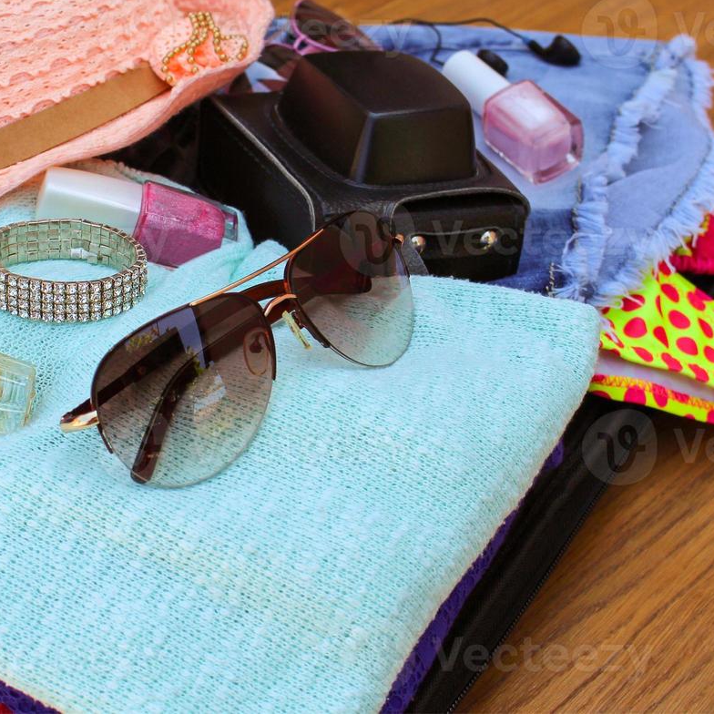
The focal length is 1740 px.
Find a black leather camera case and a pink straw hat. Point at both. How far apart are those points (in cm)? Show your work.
Black leather camera case: pixel (320, 191), depth: about 70.2 cm
Pink straw hat: pixel (15, 49), depth: about 70.6 cm
Difference in the image plane: about 13.6 cm
Depth difference = 70.6 - 70.2 = 0.4 cm
Straight-line distance = sqrt(difference in the image plane^2 + depth difference^2) = sqrt(13.6^2 + 0.4^2) = 13.6 cm
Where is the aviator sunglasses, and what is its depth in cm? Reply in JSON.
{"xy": [233, 351], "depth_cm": 59.9}
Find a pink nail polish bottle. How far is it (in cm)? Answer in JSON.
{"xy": [140, 211], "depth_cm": 70.2}
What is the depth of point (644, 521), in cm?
69.6
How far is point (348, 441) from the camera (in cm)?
59.3
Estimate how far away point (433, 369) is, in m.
0.628
